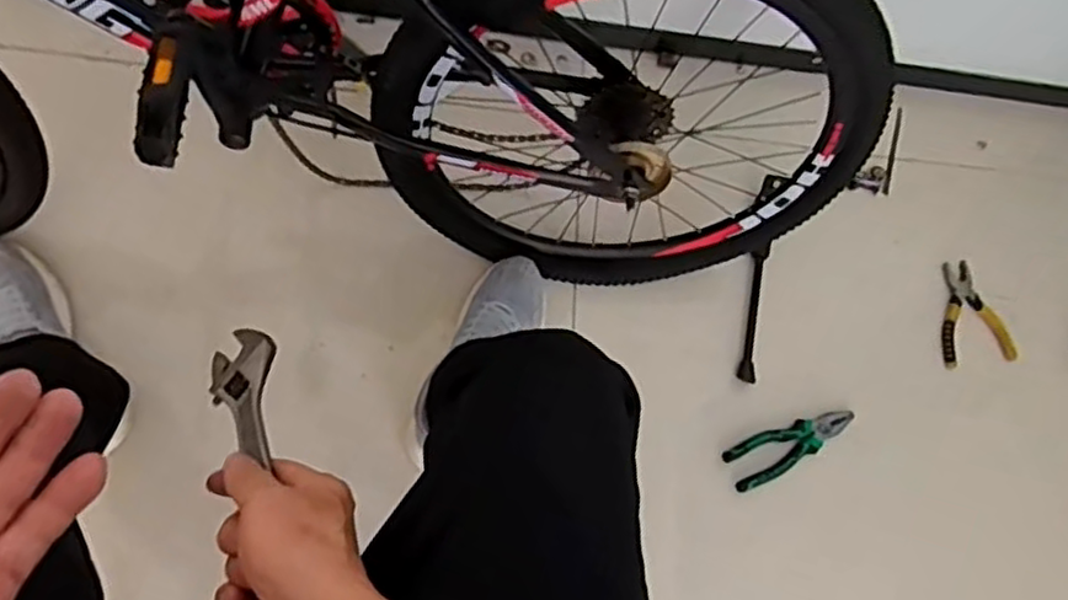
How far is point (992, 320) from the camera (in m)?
1.115
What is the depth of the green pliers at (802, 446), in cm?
103.9
